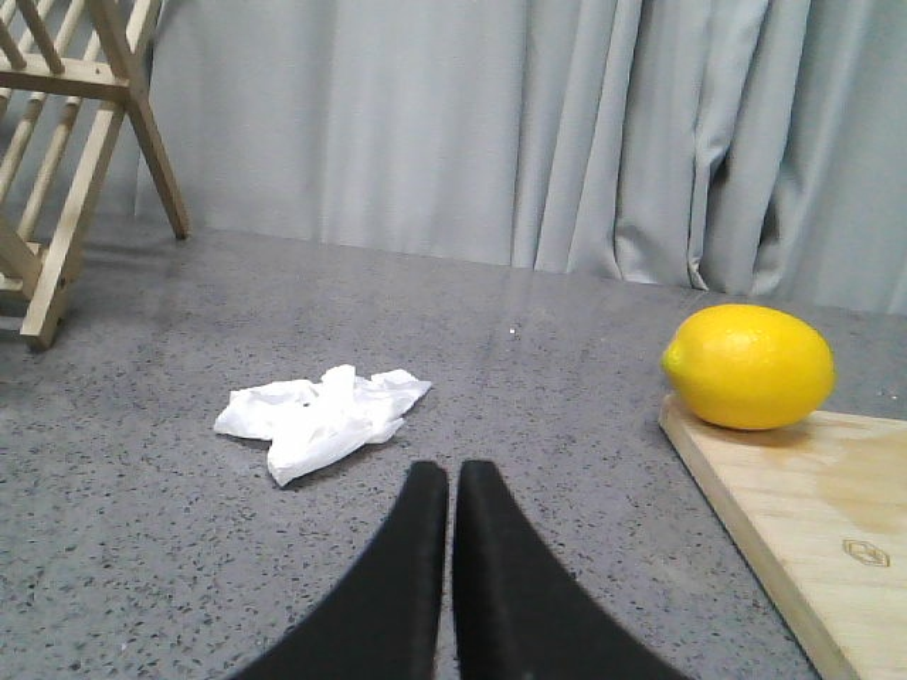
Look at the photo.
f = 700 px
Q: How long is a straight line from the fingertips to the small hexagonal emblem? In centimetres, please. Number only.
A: 23.4
